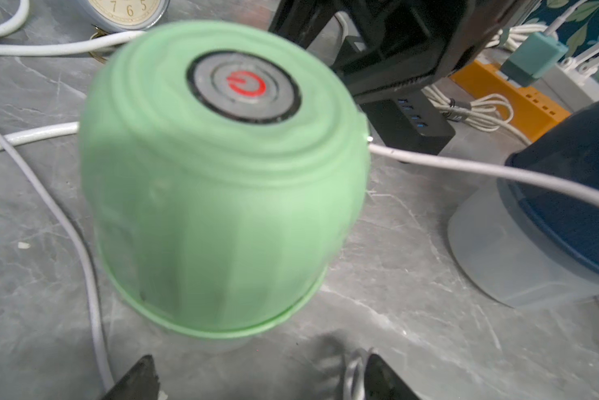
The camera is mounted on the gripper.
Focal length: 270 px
Is 10 cm more than the distance from the fingertips to the black hub at (408, 123)?
A. No
B. Yes
A.
